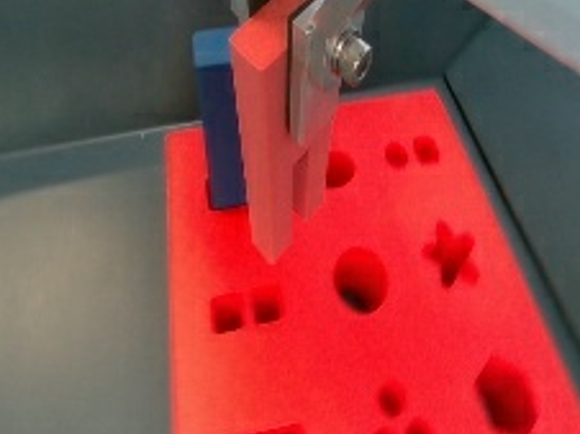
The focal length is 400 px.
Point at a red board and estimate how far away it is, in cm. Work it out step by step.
Position in the image: (399, 350)
Edges: (171, 303), (530, 295)
Span in the image = sqrt((530 - 171)**2 + (303 - 295)**2) = 359 px
True span ~ 23.1 cm
Depth = focal length * true span / span in the image = 400 * 23.1 / 359 = 25.7 cm
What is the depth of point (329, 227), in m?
0.28
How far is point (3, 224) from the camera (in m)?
0.33
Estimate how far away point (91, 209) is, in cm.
33.5
